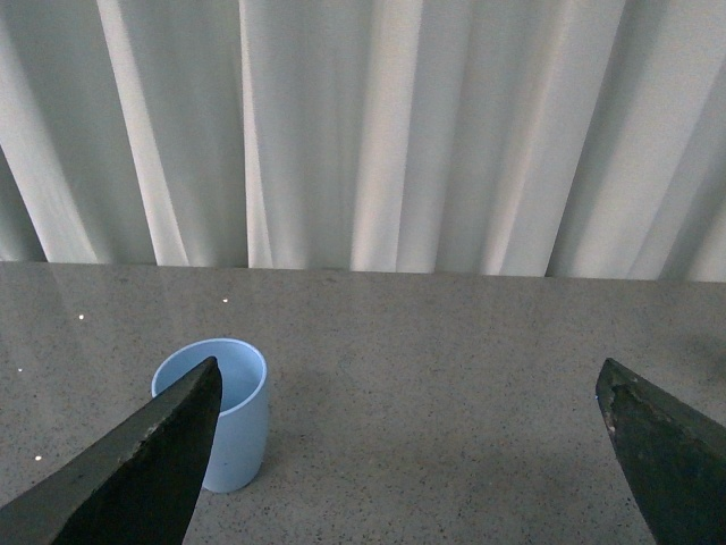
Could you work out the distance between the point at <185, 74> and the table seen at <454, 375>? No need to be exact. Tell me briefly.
Around 0.45 metres, point to point.
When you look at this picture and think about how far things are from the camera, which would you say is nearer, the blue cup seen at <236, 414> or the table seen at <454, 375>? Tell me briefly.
It looks like the blue cup is nearer.
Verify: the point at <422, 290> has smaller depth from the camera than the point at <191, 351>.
no
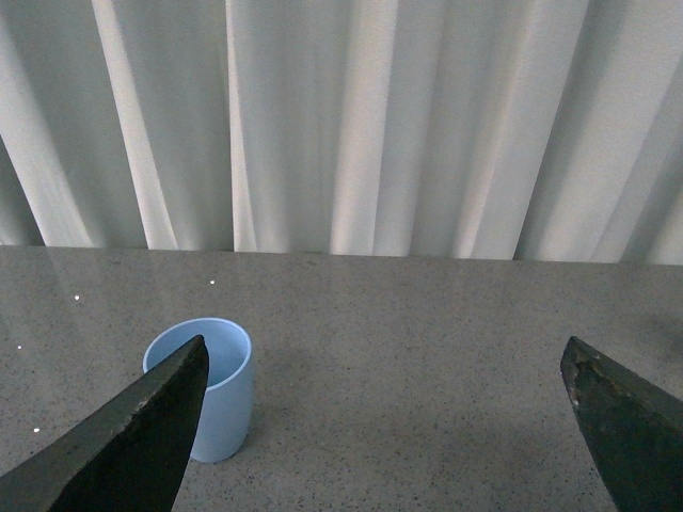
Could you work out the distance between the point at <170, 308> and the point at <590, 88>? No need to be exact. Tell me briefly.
Around 0.59 metres, point to point.
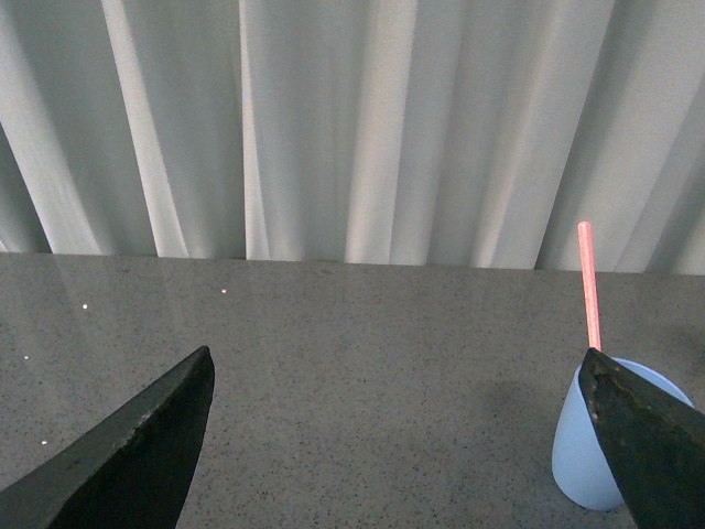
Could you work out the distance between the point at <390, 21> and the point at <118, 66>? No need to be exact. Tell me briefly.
Around 0.31 metres, point to point.
